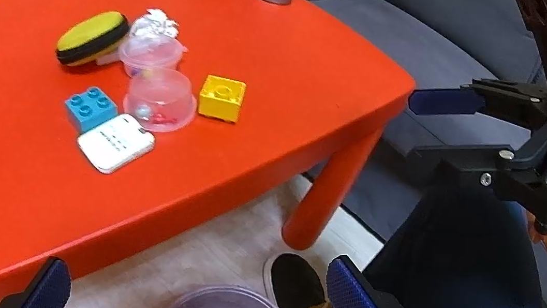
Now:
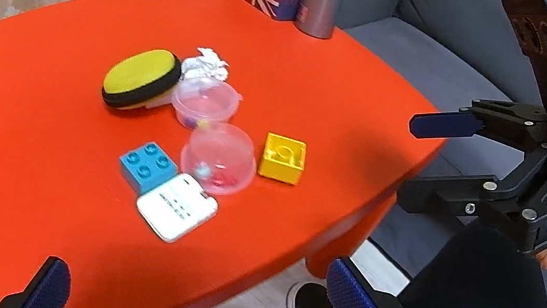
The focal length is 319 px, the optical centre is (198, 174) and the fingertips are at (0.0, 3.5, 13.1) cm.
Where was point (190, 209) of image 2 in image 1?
[127, 142]
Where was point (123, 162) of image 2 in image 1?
[67, 105]
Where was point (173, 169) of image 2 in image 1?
[113, 108]
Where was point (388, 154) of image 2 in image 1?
[340, 101]
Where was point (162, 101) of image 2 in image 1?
[112, 57]
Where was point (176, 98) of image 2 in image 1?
[122, 51]
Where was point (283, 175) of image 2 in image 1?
[222, 113]
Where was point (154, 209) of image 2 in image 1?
[93, 144]
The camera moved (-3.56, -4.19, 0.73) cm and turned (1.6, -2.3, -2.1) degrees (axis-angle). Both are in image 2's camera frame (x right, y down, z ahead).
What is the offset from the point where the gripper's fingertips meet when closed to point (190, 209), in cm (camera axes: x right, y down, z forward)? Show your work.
Same point in image 1: (127, 142)
Lens distortion: small
Without the rotation = (127, 142) rotated by (-1.6, 2.3, 2.1) degrees = (142, 149)
Parallax in y = 149 - 209 = -60 px
Pixels from centre = 149 - 174 = -25 px
Depth = (focal length * move down - pixels from centre * move ahead) / parallax = (319 * (-4.19) - (-25) * 0.73) / (-60) = (-1336.61 - (-18.25)) / (-60) = -1318.36 / (-60) = 22.0 cm
Right of the camera = (x - centre x) * depth / focal length = (190 - 198) * 22.0 / 319 = -0.6 cm
Down from the camera = (y - centre y) * depth / focal length = (209 - 174) * 22.0 / 319 = 2.4 cm
Offset = (right, down, depth) - fingertips = (-0.6, 2.4, 22.0) - (0.0, 3.5, 13.1) = (-0.6, -1.1, 8.9) cm
Is that point where the fingertips would close? no
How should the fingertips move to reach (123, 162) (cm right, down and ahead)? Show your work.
Same point in image 1: (67, 105)
Lens distortion: too large to triangulate
Estimated depth: about 22.7 cm
Right of the camera: about -5.5 cm
Down from the camera: about -0.8 cm
Offset = (right, down, depth) - fingertips = (-5.5, -0.8, 22.7) - (0.0, 3.5, 13.1) = (-5.5, -4.3, 9.6) cm
Is that point where the fingertips would close? no
